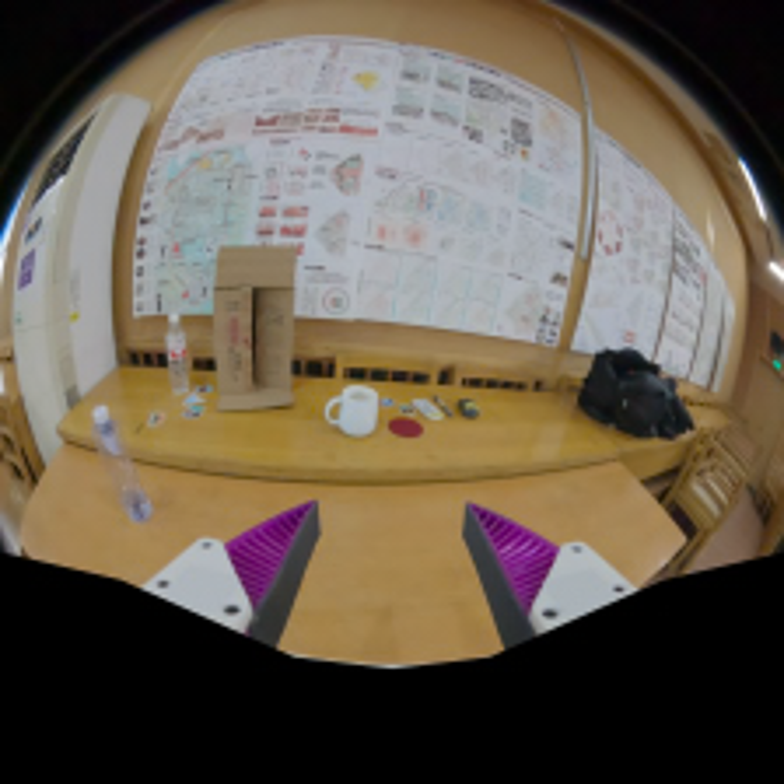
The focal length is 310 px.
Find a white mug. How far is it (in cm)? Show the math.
Location: (358, 418)
Endpoints: (351, 386), (351, 435)
Span in pixels = 435 - 386 = 49 px
Real span ≈ 11.4 cm
Depth = focal length × real span / span in pixels = 310 × 11.4 / 49 = 72.1 cm
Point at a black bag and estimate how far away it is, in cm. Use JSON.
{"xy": [624, 390], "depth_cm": 86.8}
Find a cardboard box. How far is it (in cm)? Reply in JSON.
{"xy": [253, 288], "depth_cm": 72.4}
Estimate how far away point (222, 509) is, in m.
0.487
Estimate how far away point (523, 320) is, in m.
1.068
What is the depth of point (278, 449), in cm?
61.5
